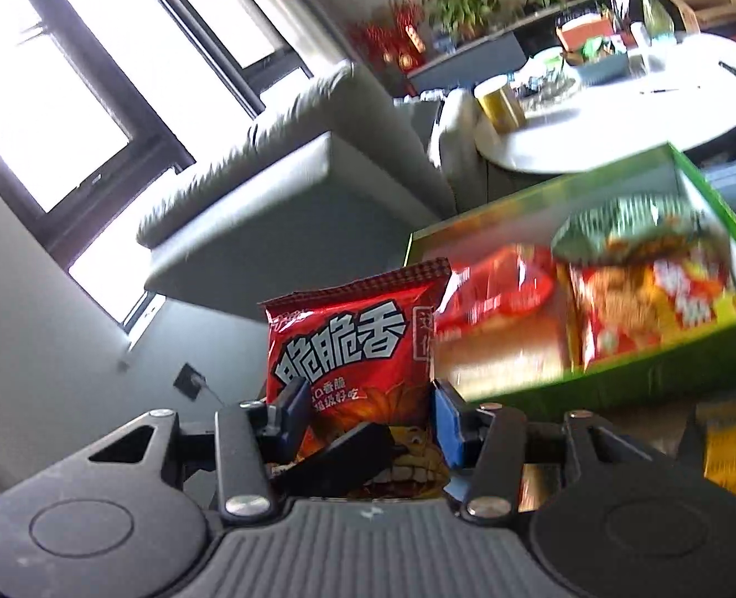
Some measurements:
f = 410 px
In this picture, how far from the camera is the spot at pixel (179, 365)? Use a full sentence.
The spot at pixel (179, 365) has a depth from the camera of 110.7 cm.
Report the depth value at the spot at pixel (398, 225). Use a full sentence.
The photo places the spot at pixel (398, 225) at a depth of 60.9 cm.
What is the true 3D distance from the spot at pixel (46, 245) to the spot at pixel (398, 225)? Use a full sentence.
The 3D distance between the spot at pixel (46, 245) and the spot at pixel (398, 225) comes to 99.1 cm.
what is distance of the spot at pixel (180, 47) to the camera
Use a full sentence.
Seen from the camera, the spot at pixel (180, 47) lies at a depth of 148.7 cm.
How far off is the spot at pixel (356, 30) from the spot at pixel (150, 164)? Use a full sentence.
A straight line from the spot at pixel (150, 164) to the spot at pixel (356, 30) would be 155.3 cm long.
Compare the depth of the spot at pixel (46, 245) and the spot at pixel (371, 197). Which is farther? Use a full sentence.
Of the spot at pixel (46, 245) and the spot at pixel (371, 197), the one sitting further away is the spot at pixel (46, 245).
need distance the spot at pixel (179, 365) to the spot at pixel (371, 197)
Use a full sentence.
The direct distance between the spot at pixel (179, 365) and the spot at pixel (371, 197) works out to 85.9 cm.
